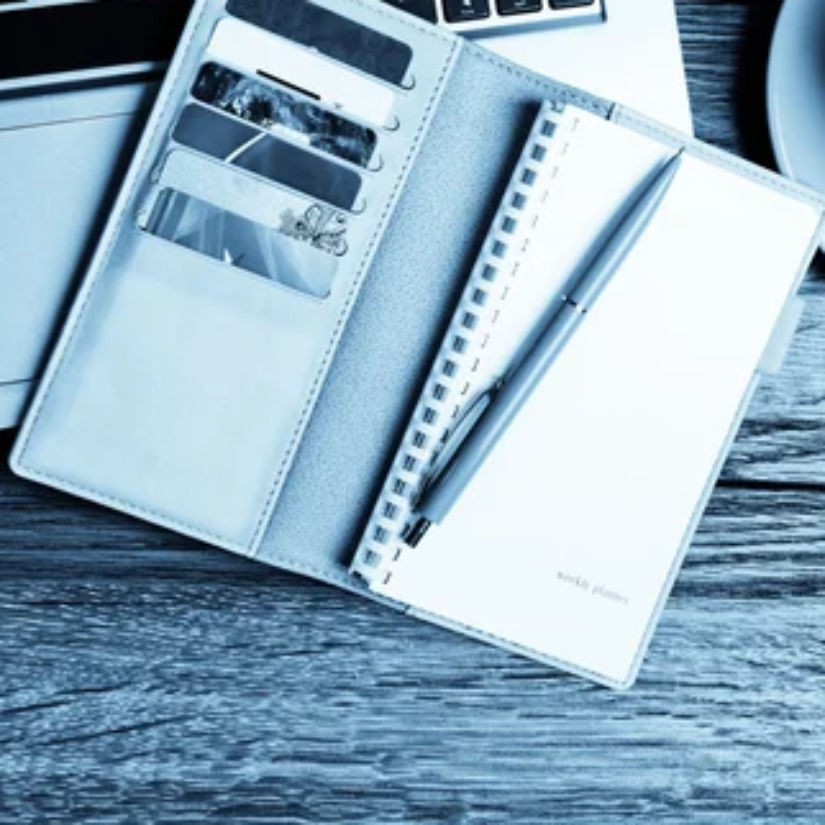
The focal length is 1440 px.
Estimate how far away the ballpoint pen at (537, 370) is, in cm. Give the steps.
Edges: (676, 155), (407, 545)
Actual span across the line of sight ≈ 17.0 cm
Apparent span = √((676 - 407)² + (545 - 155)²) = 474 px
Depth = focal length × actual span / apparent span = 1440 × 17.0 / 474 = 51.6 cm
